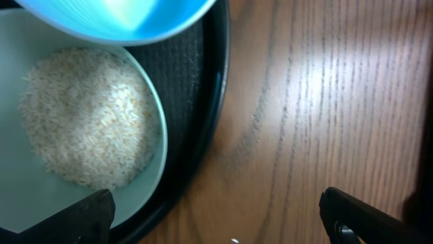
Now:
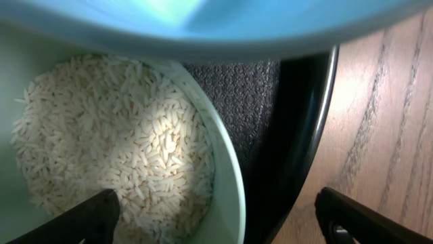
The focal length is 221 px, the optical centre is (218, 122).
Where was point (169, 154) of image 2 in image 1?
[129, 111]
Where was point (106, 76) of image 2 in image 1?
[86, 62]
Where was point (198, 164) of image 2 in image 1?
[149, 118]
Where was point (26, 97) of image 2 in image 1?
[29, 77]
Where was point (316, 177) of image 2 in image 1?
[234, 132]
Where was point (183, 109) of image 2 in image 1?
[138, 83]
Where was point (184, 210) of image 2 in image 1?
[140, 150]
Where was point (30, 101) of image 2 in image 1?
[32, 79]
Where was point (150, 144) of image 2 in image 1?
[117, 106]
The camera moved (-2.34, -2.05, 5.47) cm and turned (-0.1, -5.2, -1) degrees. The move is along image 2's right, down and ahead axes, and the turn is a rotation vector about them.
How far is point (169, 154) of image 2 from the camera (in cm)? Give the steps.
In image 1: (129, 111)
Lens distortion: small
With the camera's turn undone = (129, 111) rotated by (0.1, 5.2, 1) degrees = (152, 110)
Disparity in y = 110 − 154 = -44 px
Pixels from centre = 110 − 122 = -12 px
Depth = (focal length × move down − pixels from centre × move ahead) / disparity = (221 × (-2.05) − (-12) × 5.47) / (-44) = (-453.05 − (-65.64)) / (-44) = -387.41 / (-44) = 8.8 cm
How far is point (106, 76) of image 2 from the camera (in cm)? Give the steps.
In image 1: (86, 62)
Lens distortion: small
With the camera's turn undone = (86, 62) rotated by (0.1, 5.2, 1) degrees = (113, 62)
Disparity in y = 62 − 76 = -14 px
Pixels from centre = 62 − 122 = -60 px
Depth = (focal length × move down − pixels from centre × move ahead) / disparity = (221 × (-2.05) − (-60) × 5.47) / (-14) = (-453.05 − (-328.2)) / (-14) = -124.85 / (-14) = 8.9 cm
